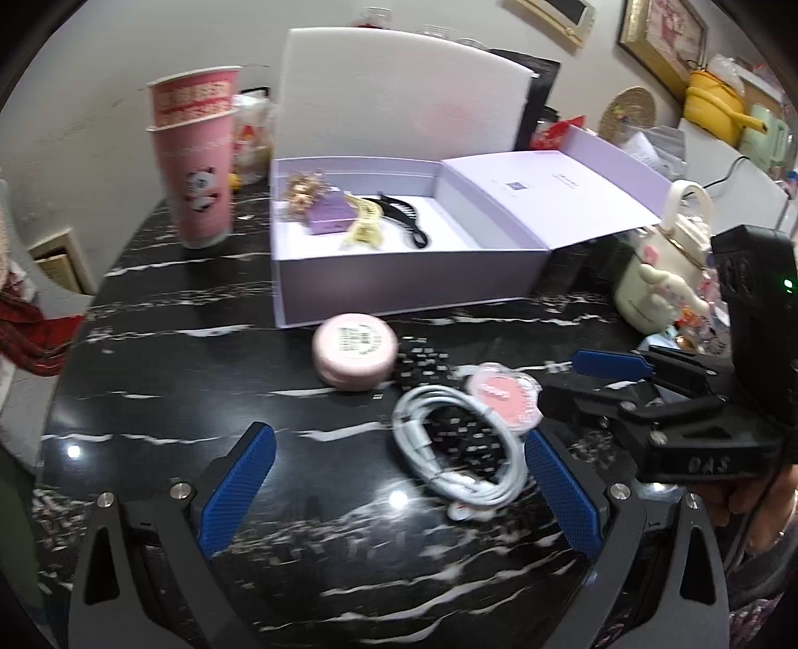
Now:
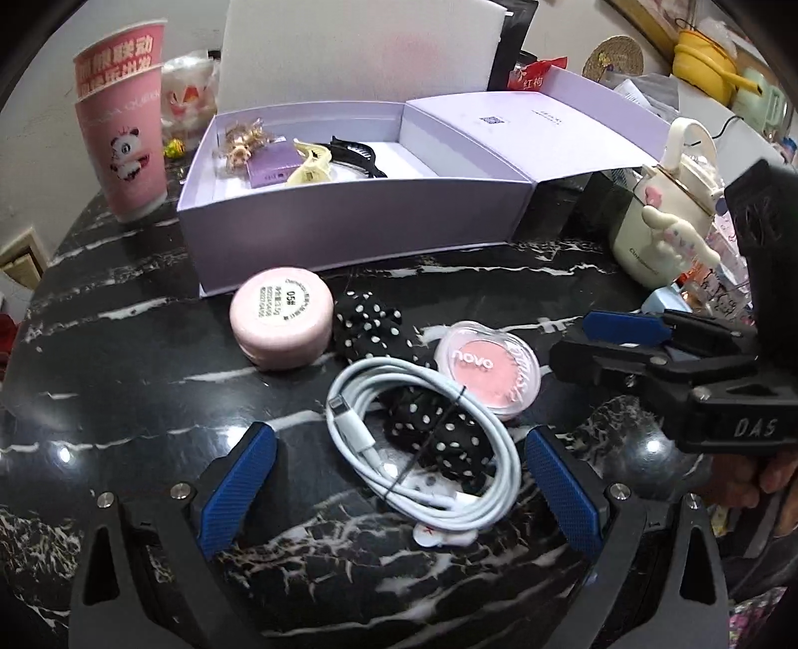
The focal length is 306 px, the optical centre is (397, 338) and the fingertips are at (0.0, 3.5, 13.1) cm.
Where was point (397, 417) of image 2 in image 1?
[442, 428]
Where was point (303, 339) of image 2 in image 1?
[376, 370]
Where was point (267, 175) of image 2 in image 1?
[326, 225]
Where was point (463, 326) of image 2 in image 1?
[488, 366]
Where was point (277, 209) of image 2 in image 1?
[349, 267]
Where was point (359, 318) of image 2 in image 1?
[416, 357]
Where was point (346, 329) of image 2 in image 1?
[403, 364]
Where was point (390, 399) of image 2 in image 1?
[435, 416]
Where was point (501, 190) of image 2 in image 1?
[522, 257]
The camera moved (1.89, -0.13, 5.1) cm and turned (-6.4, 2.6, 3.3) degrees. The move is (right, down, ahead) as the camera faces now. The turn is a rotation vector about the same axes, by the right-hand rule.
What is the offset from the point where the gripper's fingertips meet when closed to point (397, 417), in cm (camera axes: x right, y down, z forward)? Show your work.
Match in image 1: (442, 428)
Lens distortion: small
With the camera's turn undone = (442, 428) rotated by (6.4, -2.6, -3.3) degrees = (431, 389)
Disparity in x = 431 - 397 = 34 px
Pixels from centre = 431 - 397 = 34 px
Depth = (focal length · move right - pixels from centre · move ahead) / disparity = (306 · 1.89 - 34 · 5.1) / 34 = (578.34 - 173.4) / 34 = 404.94 / 34 = 11.9 cm
Right of the camera = (x - centre x) · depth / focal length = (397 - 397) · 11.9 / 306 = 0.0 cm
Down from the camera = (y - centre y) · depth / focal length = (417 - 338) · 11.9 / 306 = 3.1 cm
Offset = (right, down, depth) - fingertips = (0.0, 3.1, 11.9) - (0.0, 3.5, 13.1) = (0.0, -0.4, -1.2) cm
Between the fingers? yes
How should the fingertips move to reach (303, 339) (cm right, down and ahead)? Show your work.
Match in image 1: (376, 370)
Lens distortion: small
With the camera's turn undone = (376, 370) rotated by (6.4, -2.6, -3.3) degrees = (363, 337)
Disparity in x = 363 - 303 = 60 px
Pixels from centre = 363 - 397 = -34 px
Depth = (focal length · move right - pixels from centre · move ahead) / disparity = (306 · 1.89 - (-34) · 5.1) / 60 = (578.34 - (-173.4)) / 60 = 751.74 / 60 = 12.5 cm
Right of the camera ≈ -4.0 cm
Down from the camera ≈ 0.1 cm
Offset = (right, down, depth) - fingertips = (-4.0, 0.1, 12.5) - (0.0, 3.5, 13.1) = (-4.0, -3.4, -0.6) cm
Between the fingers? no
